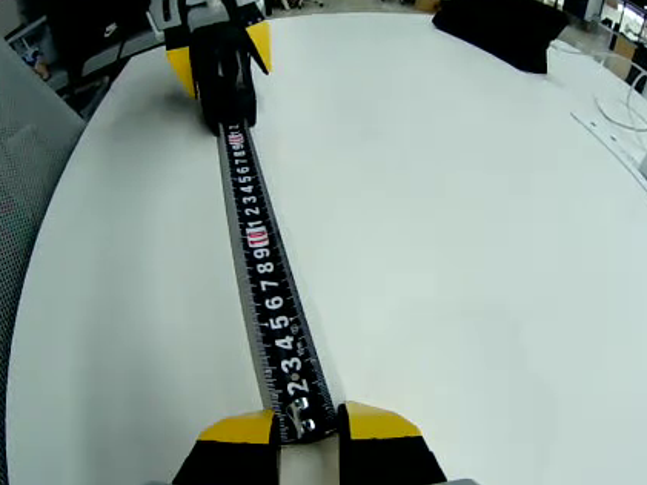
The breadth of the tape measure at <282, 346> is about 2.5 cm.
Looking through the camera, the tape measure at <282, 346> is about 13.6 cm away.
